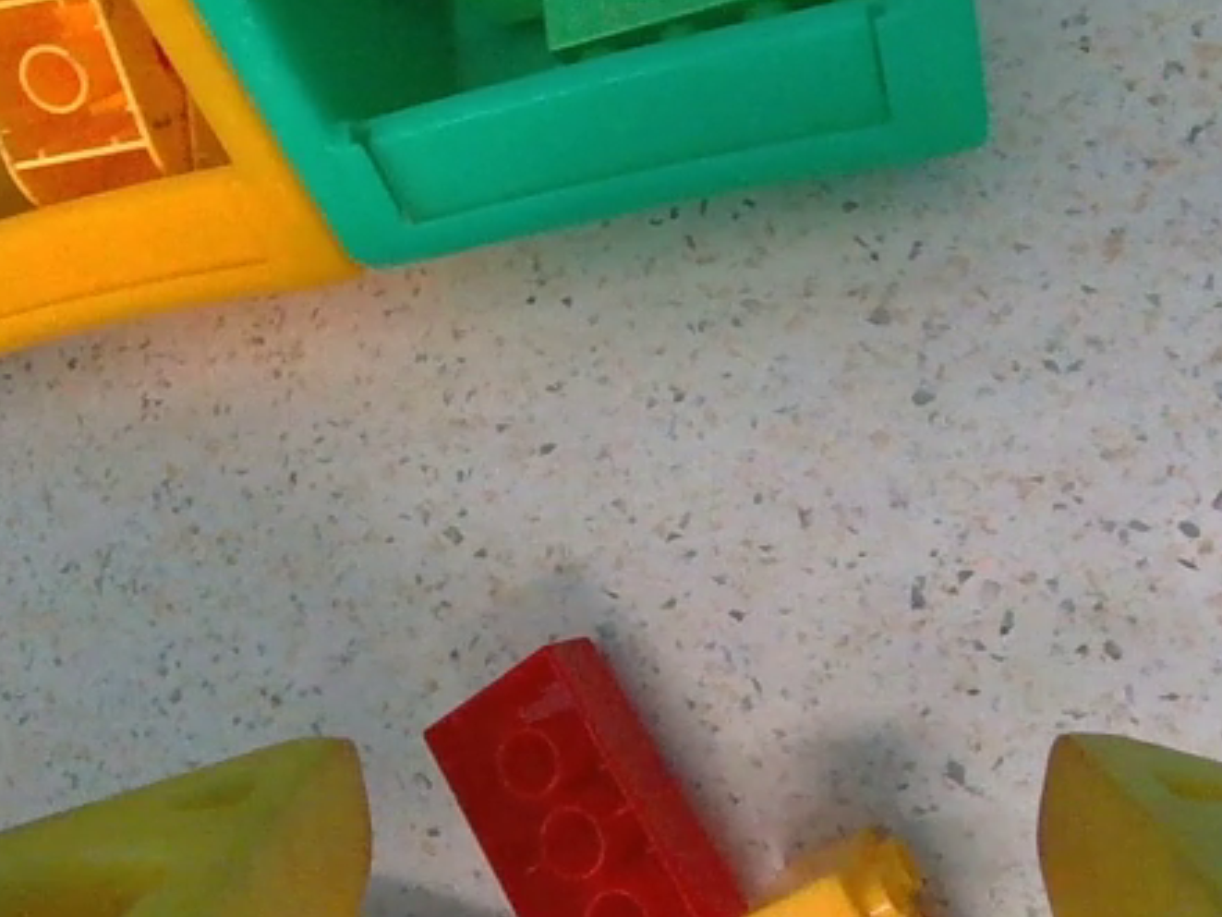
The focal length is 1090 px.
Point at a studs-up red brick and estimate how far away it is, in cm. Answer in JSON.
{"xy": [586, 838], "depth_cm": 19.4}
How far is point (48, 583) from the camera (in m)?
0.271
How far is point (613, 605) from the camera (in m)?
0.219
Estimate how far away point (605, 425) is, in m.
0.224
